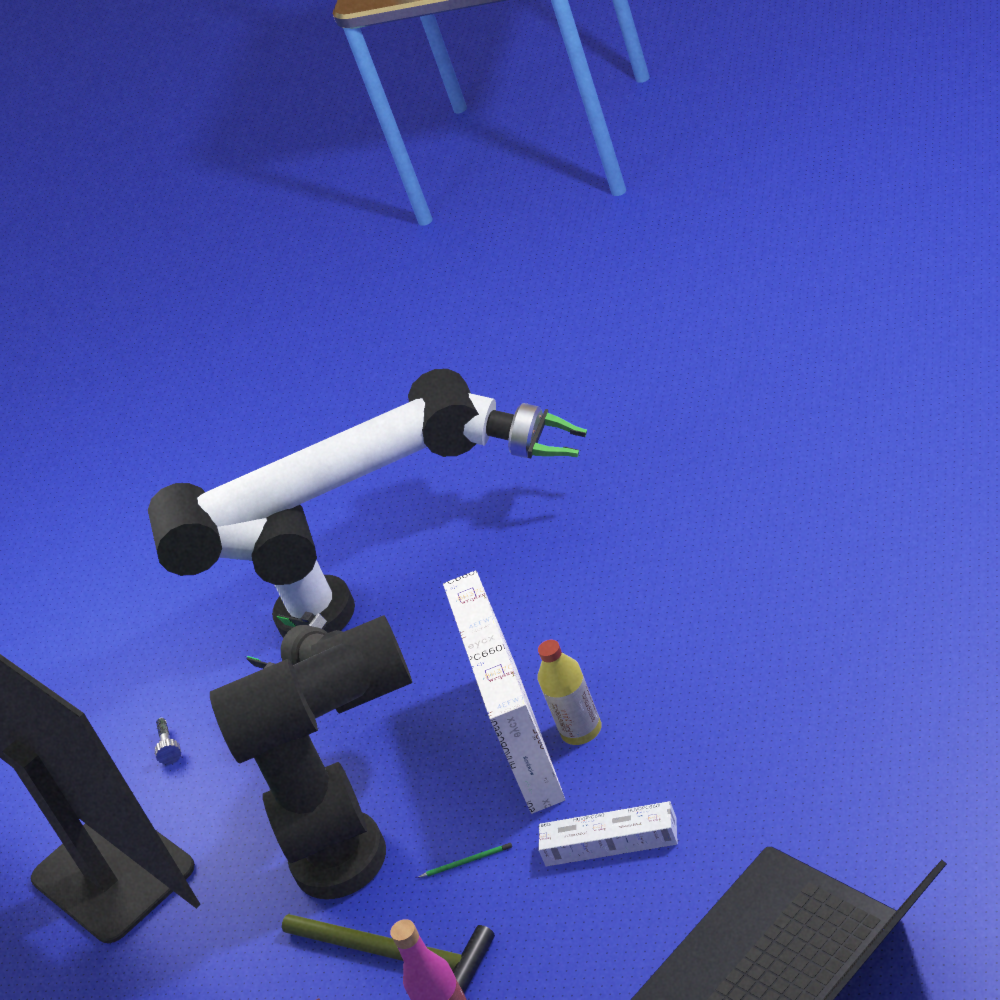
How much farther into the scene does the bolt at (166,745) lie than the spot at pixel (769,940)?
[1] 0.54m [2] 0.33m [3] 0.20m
1
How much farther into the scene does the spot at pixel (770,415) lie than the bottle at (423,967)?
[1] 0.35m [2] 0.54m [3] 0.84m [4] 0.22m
3
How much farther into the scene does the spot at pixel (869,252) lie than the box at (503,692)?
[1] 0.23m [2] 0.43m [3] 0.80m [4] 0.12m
3
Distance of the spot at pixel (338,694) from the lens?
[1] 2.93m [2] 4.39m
1
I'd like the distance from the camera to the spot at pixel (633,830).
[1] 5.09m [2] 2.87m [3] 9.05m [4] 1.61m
2
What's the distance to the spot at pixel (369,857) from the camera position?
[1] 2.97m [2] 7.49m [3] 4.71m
1
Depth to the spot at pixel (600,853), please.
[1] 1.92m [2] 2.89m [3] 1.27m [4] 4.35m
2
